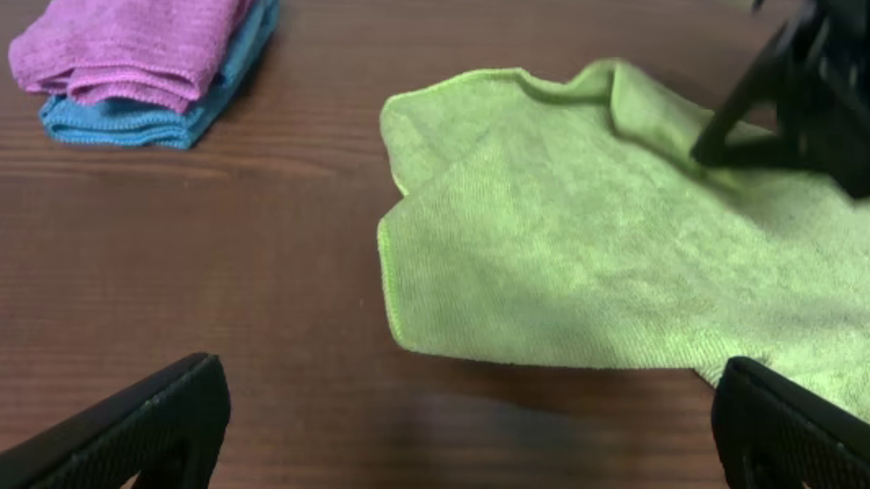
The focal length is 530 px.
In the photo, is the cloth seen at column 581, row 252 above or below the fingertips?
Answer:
above
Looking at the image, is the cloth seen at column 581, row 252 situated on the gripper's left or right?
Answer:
right
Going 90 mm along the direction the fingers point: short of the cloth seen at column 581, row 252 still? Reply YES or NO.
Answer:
YES
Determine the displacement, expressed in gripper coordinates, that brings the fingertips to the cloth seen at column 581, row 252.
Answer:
right 60 mm, down 75 mm, forward 163 mm
